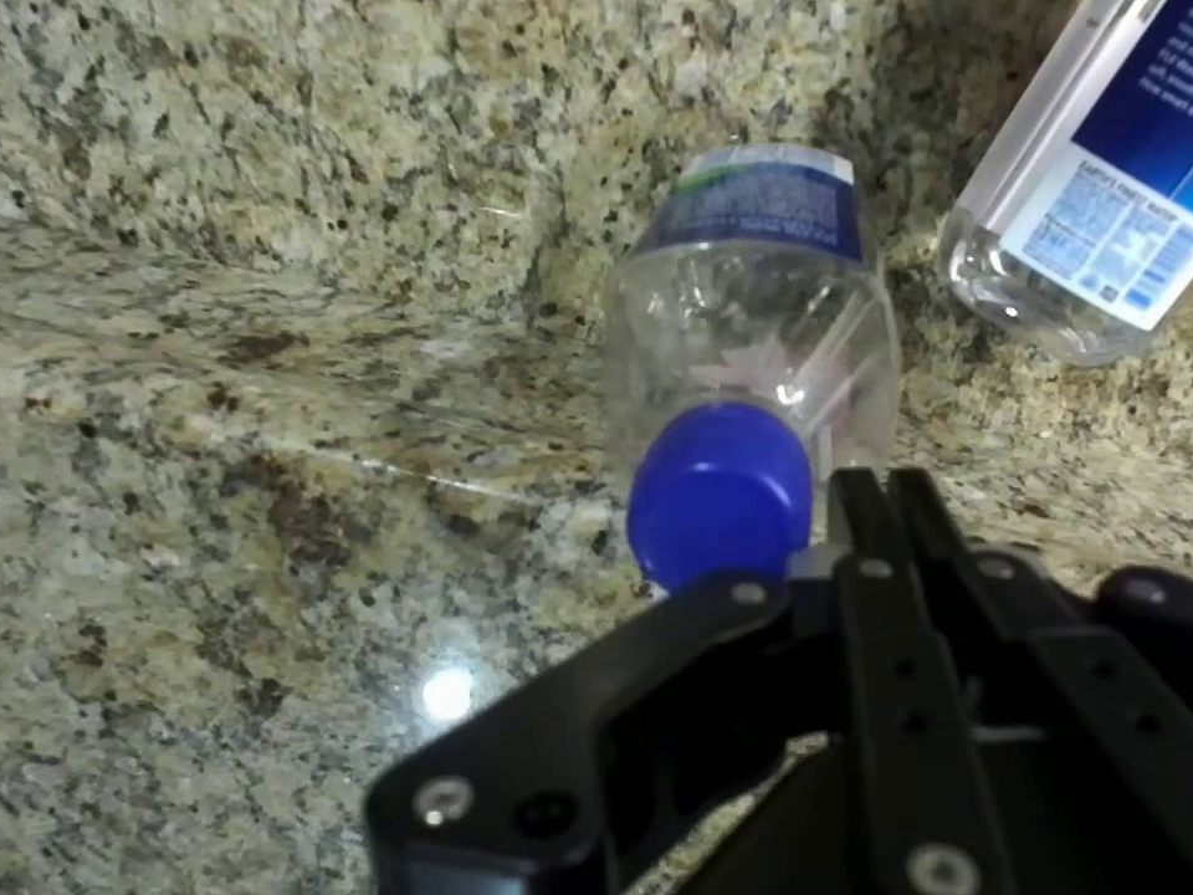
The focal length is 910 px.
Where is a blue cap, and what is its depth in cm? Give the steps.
Location: (718, 499)
Opposite edges: (627, 506), (812, 480)
Apparent span = √((812 − 627)² + (506 − 480)²) = 187 px
Real span ≈ 2.9 cm
Depth = focal length × real span / apparent span = 910 × 2.9 / 187 = 14.1 cm
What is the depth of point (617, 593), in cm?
23.0
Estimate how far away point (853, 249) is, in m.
0.19
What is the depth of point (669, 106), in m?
0.29
